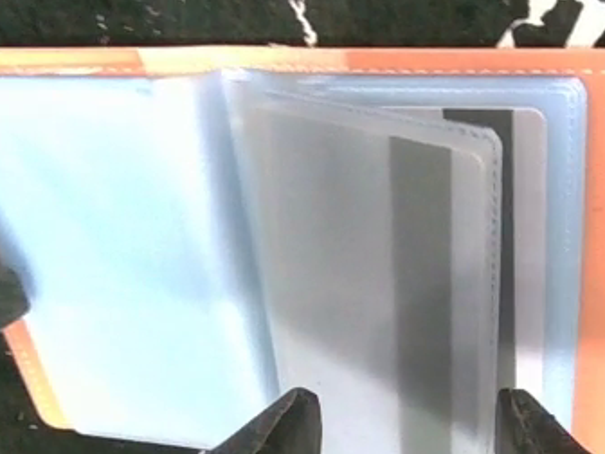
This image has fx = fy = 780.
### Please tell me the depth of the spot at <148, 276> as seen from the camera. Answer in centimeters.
18.7 cm

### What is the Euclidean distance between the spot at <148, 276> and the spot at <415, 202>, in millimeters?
67 mm

